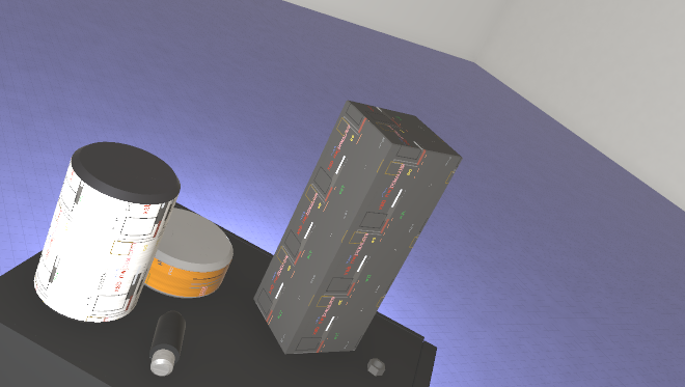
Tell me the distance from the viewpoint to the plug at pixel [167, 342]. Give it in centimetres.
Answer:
About 46.8 cm from the camera.
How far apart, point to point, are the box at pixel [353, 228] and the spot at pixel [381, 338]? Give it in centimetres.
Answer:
I'd say 16.4 cm.
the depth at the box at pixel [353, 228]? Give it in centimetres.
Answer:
Estimated at 49.7 cm.
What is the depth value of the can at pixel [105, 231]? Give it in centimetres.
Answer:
Estimated at 44.3 cm.
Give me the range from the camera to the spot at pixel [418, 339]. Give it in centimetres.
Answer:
Roughly 64.5 cm from the viewpoint.
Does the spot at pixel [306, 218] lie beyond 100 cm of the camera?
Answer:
No
